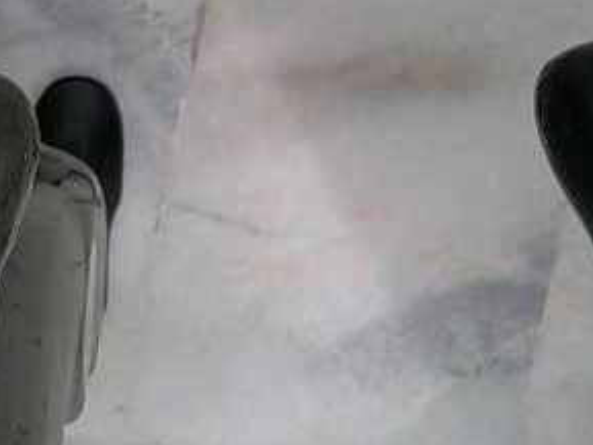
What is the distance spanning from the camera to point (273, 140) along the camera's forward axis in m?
0.63

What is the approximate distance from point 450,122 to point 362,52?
0.09m

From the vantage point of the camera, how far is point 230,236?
0.64 m

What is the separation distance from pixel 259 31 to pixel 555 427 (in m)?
0.41

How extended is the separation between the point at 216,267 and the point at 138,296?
0.208 feet

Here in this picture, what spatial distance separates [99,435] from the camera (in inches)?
25.52

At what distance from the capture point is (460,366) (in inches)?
28.05

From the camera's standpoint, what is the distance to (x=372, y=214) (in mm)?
664

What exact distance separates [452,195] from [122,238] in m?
0.26

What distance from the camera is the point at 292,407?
68.2 centimetres

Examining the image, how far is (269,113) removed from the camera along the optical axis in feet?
2.06

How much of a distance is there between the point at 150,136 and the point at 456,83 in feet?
0.79

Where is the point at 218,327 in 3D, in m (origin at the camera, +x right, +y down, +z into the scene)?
(-0.062, 0.080, 0.653)

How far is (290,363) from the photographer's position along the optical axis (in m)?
0.67

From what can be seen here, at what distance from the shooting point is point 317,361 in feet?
2.23

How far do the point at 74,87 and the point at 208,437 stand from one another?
294 millimetres

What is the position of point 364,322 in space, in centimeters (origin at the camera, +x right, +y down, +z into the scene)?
(5.0, 7.7, 68.1)

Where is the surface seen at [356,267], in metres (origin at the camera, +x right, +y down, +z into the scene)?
(0.043, 0.034, 0.670)
